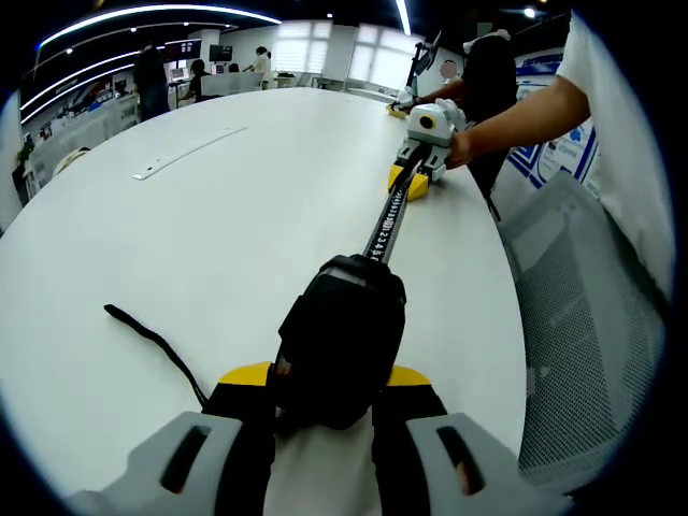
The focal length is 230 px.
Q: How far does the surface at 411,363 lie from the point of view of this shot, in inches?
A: about 6.0 inches
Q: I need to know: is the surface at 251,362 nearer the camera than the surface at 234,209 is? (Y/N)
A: Y
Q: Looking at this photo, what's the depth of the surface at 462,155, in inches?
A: about 13.2 inches
